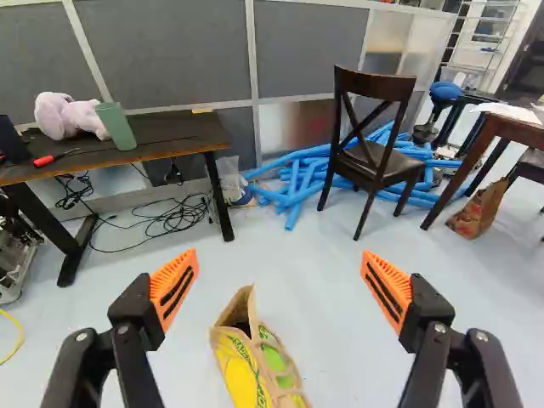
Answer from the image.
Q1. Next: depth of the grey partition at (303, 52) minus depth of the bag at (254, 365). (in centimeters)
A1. ~74.9 cm

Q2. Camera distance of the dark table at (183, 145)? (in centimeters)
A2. ~89.0 cm

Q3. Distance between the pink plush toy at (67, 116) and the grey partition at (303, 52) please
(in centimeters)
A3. ~137.3 cm

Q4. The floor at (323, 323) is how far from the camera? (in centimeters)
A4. ~94.4 cm

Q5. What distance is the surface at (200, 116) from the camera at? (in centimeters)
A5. ~122.4 cm

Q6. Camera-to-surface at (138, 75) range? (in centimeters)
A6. ~114.8 cm

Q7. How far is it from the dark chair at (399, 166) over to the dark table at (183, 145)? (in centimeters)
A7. ~115.3 cm

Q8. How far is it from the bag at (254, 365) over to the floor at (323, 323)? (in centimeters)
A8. ~44.0 cm

